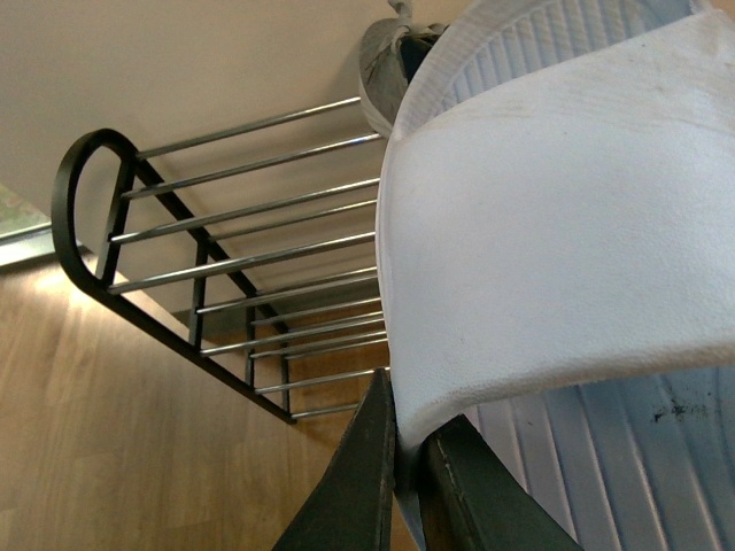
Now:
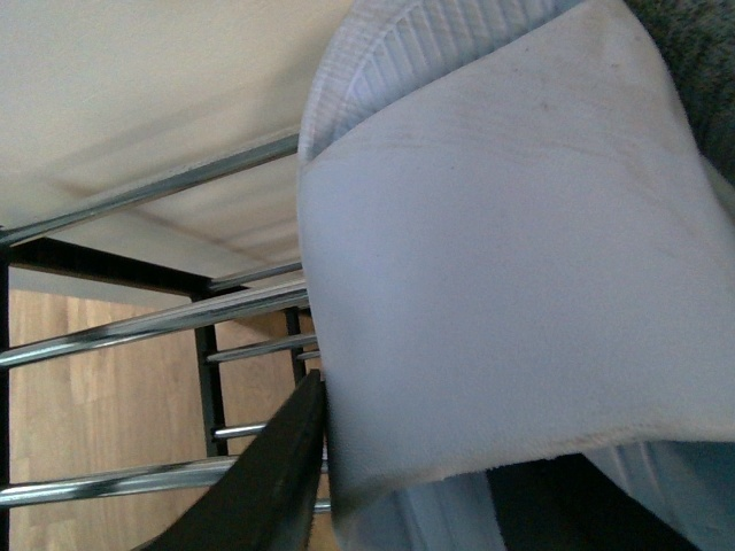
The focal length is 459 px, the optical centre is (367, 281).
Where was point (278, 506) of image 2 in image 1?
on the gripper
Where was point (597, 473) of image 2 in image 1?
on the gripper
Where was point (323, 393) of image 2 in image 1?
on the gripper
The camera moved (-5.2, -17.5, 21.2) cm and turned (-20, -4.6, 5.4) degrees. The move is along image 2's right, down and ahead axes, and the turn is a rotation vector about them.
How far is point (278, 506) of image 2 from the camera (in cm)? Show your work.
Match in image 1: it moves with the camera, so can't triangulate
Depth by eye ≈ 6.4 cm
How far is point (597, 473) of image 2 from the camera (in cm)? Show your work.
Match in image 1: it moves with the camera, so can't triangulate
Depth by eye ≈ 6.5 cm
